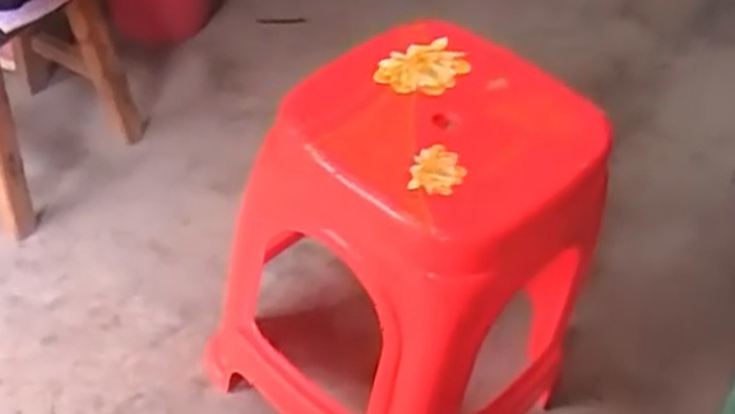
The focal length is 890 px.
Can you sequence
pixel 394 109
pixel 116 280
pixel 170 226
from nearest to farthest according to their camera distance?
pixel 394 109, pixel 116 280, pixel 170 226

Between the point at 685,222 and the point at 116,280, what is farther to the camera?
the point at 685,222

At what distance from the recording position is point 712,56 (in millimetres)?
1573

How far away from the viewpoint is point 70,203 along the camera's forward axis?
1.524 m

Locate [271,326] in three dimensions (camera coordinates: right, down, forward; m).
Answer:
(-0.149, 0.185, 1.354)

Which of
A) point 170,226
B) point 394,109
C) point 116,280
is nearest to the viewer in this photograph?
point 394,109

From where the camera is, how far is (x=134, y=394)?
1220mm

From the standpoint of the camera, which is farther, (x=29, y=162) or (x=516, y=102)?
(x=29, y=162)

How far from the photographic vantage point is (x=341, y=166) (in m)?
0.909

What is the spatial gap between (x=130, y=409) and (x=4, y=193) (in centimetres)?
43.8

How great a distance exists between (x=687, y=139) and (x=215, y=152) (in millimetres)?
815

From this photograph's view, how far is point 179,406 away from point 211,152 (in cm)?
53.8

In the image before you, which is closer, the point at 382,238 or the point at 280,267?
the point at 382,238

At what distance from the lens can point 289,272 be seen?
1.416 meters

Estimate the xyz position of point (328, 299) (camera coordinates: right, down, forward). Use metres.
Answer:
(-0.061, 0.144, 1.369)

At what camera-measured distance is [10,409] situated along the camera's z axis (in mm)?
1189

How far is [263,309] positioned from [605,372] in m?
0.527

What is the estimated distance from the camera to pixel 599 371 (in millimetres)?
1384

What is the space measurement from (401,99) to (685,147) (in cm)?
79.4

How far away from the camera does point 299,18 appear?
1.875 m

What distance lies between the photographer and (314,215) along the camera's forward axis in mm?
946

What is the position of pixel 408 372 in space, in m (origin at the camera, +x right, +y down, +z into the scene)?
(0.046, 0.186, 0.996)

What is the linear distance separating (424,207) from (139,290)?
2.107ft
